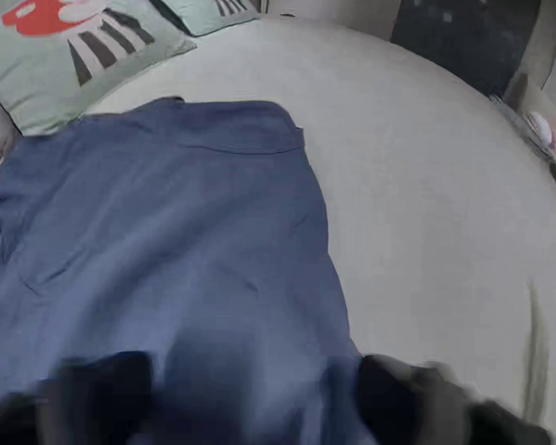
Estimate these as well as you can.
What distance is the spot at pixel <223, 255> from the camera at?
13.6 cm
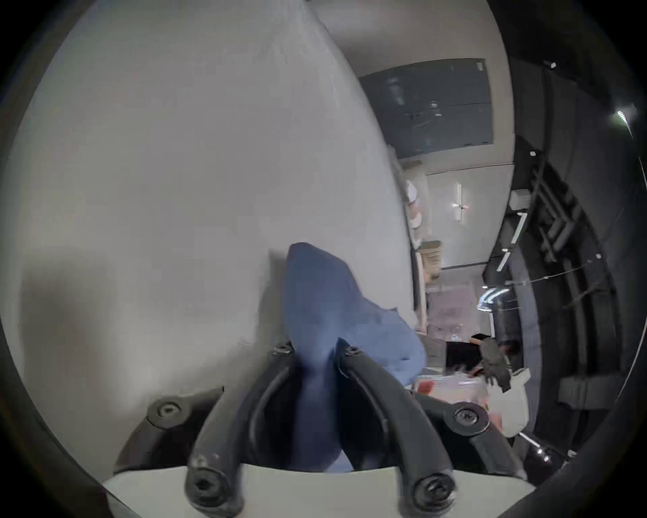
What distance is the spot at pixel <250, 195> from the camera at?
12.6 cm
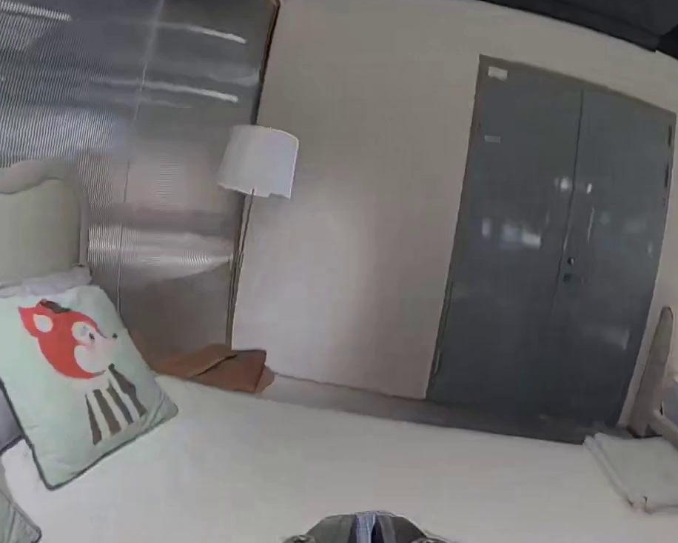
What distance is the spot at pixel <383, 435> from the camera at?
100.1 cm
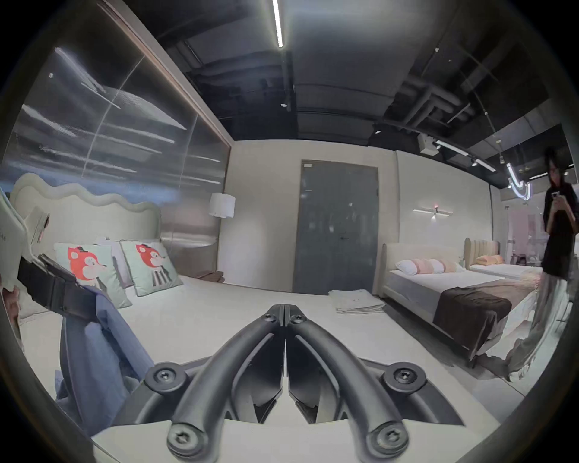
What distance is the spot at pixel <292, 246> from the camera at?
285.3 cm
